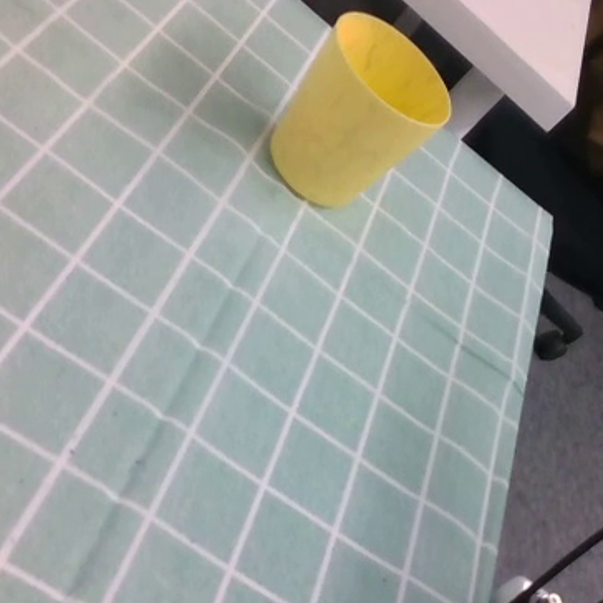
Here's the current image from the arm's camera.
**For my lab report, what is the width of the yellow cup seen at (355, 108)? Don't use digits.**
Seven centimetres.

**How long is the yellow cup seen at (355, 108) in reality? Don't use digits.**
Ten centimetres.

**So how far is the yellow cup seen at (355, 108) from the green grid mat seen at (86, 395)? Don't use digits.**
Twenty-one centimetres.

